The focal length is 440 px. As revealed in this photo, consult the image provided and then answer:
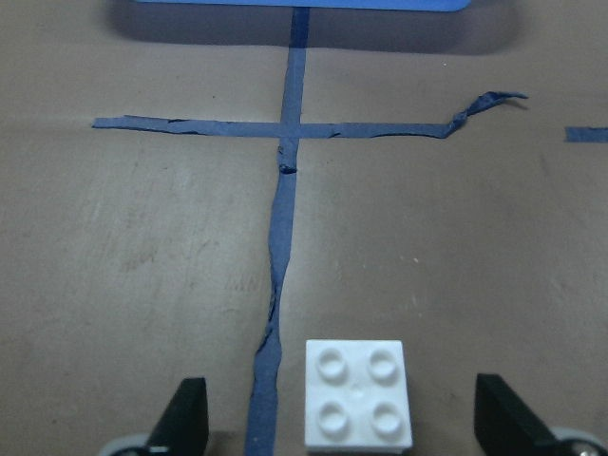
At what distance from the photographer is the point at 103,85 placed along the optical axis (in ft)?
0.801

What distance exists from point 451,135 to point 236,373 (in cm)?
15.0

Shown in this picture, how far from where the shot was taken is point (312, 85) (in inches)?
9.41

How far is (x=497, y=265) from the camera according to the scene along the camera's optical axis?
17.9 cm

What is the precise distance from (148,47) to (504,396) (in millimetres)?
255

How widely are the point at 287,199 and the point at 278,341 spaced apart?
6.5 centimetres

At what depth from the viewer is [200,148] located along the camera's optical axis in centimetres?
21.8

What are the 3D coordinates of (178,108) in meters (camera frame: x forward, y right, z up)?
(0.233, -0.070, 0.062)

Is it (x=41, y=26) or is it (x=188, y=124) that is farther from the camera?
(x=41, y=26)

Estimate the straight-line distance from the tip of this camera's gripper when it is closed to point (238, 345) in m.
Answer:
0.041

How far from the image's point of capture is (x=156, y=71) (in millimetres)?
249

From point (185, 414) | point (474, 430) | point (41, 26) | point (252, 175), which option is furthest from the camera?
point (41, 26)

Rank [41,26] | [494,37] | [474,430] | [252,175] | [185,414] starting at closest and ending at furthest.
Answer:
1. [185,414]
2. [474,430]
3. [252,175]
4. [494,37]
5. [41,26]

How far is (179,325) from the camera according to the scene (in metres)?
0.170

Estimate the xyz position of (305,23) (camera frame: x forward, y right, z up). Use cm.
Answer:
(26.7, -0.3, 12.3)

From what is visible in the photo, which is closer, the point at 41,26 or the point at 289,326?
the point at 289,326

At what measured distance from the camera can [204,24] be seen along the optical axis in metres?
0.271

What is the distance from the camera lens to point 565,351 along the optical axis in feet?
0.526

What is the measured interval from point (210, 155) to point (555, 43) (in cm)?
20.6

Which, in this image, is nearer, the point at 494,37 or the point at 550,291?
the point at 550,291

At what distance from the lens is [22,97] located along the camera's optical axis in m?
0.242

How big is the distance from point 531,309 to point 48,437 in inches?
7.14

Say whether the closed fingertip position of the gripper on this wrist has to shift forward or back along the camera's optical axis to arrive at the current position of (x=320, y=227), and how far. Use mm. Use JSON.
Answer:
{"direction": "forward", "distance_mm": 32}

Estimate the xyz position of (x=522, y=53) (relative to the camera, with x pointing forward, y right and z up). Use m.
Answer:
(0.247, 0.121, 0.097)

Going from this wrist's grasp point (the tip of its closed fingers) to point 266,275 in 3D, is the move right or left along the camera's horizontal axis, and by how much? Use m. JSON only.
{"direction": "left", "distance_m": 0.029}

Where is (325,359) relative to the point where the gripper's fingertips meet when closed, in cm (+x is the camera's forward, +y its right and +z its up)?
(-2.0, -0.6, 1.7)

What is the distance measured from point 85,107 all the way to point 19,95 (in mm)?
42
